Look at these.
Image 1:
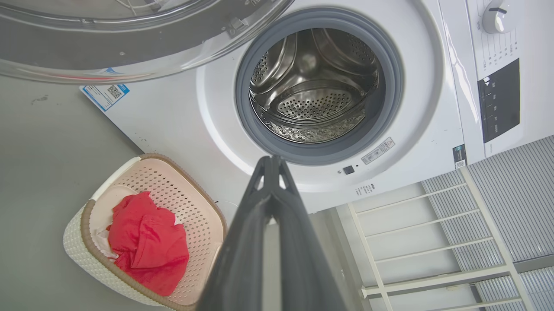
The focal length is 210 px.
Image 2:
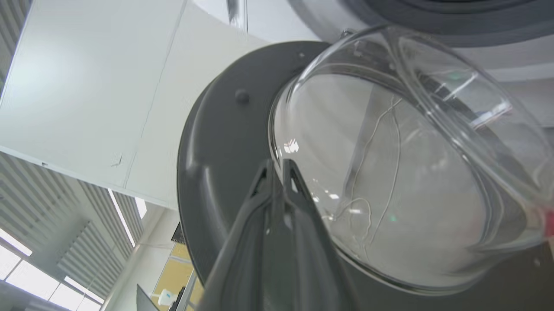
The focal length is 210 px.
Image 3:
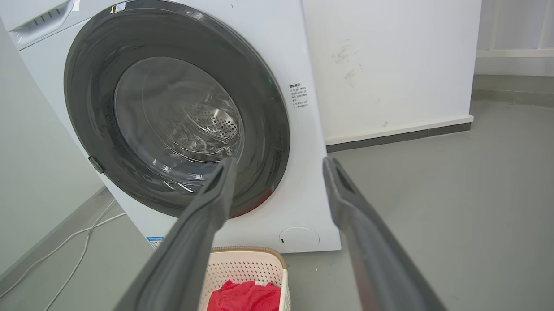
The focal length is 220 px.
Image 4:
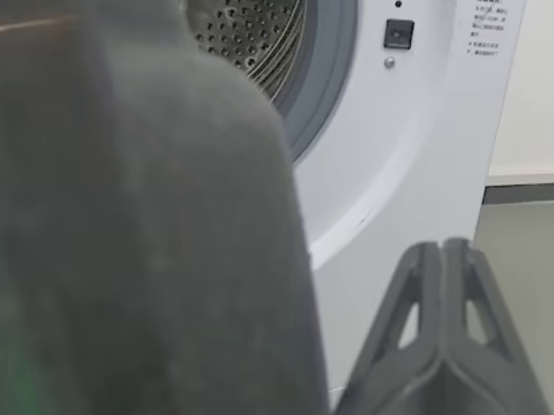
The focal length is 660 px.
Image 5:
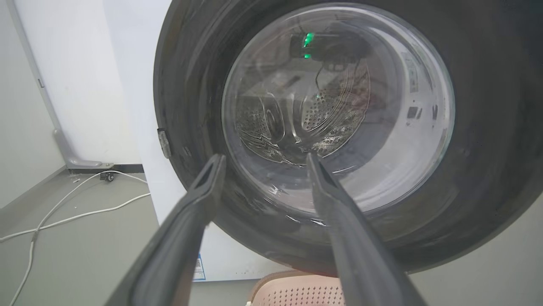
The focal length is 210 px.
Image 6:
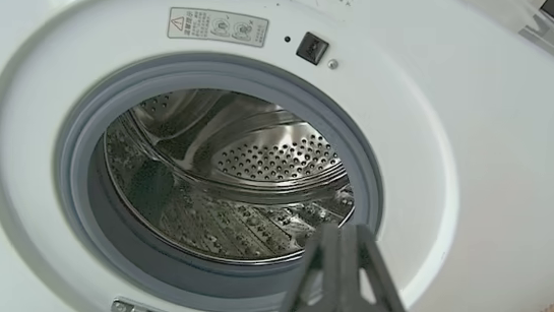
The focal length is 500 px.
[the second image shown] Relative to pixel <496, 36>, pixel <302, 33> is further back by 12.0cm.
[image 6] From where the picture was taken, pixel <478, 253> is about 53.4cm away.
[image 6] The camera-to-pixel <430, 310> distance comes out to 58.6cm.
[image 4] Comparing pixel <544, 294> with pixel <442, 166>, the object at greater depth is pixel <544, 294>.
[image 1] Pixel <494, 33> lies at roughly 34.2cm from the camera.
